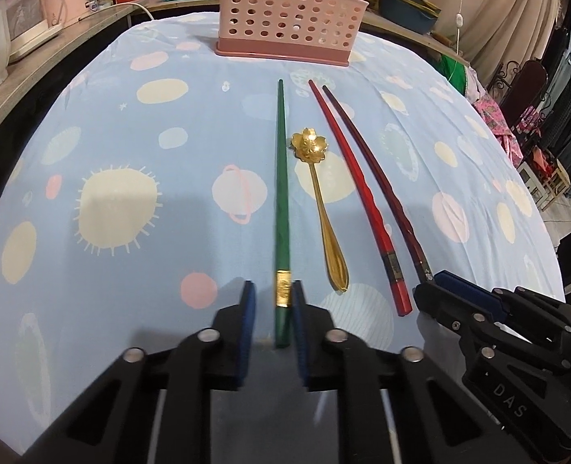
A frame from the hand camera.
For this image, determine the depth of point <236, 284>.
Estimated at 127 mm.
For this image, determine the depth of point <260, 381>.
Estimated at 106 mm.
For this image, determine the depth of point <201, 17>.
Estimated at 337 mm.
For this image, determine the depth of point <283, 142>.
Estimated at 181 mm.
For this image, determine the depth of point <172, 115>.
Estimated at 180 mm.
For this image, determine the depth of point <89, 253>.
Estimated at 116 mm.
